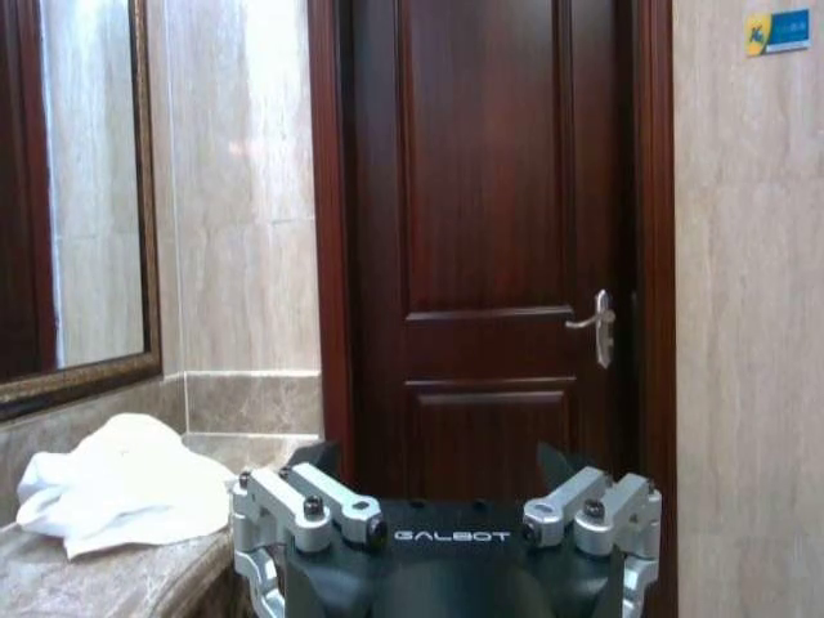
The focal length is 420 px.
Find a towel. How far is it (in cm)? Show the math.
Position in the image: (116, 484)
Edge pixels: (113, 416), (131, 543)
Span in pixels = √((131 − 113)² + (543 − 416)²) = 128 px
Actual span ≈ 20.2 cm
Depth = focal length × actual span / span in pixels = 420 × 20.2 / 128 = 66.3 cm
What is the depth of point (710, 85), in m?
0.935
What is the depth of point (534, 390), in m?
1.112
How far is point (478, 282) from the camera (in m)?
1.120
